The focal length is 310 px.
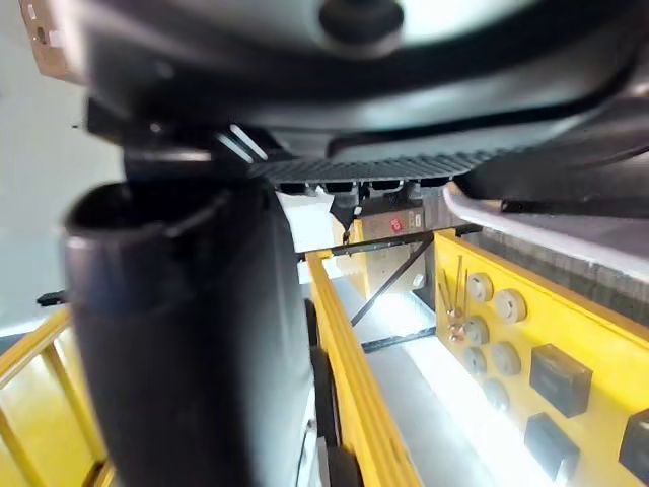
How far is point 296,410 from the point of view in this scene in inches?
3.15

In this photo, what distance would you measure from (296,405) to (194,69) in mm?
77

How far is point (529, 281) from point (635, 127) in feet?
2.656

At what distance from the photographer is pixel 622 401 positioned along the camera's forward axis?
1.911 feet

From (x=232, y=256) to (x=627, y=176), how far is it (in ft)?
0.618

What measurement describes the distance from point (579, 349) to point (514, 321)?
0.600 feet

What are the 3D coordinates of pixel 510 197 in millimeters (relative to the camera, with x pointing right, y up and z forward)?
(110, 32, 186)

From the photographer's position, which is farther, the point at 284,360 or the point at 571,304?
the point at 571,304

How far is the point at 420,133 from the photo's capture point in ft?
0.196

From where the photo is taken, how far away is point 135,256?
42 millimetres

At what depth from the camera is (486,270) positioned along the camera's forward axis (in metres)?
0.905

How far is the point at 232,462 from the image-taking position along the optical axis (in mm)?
59

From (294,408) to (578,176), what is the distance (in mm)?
166

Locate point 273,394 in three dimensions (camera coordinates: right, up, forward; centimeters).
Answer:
(-1.3, -3.2, 6.7)

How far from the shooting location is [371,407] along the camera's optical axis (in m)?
0.403

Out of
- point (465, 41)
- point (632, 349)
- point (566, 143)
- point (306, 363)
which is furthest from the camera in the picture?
point (632, 349)

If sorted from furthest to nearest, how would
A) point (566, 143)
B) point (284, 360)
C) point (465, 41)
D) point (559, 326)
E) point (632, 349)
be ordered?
point (559, 326), point (632, 349), point (566, 143), point (284, 360), point (465, 41)

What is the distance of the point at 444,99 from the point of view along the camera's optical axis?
5.3 cm

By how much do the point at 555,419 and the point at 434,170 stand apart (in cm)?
93.5

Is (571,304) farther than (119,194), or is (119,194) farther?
(571,304)

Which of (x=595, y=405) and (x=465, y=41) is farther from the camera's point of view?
(x=595, y=405)

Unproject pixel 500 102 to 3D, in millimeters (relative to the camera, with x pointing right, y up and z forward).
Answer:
(29, 25, 53)

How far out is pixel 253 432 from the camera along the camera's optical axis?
2.39 inches
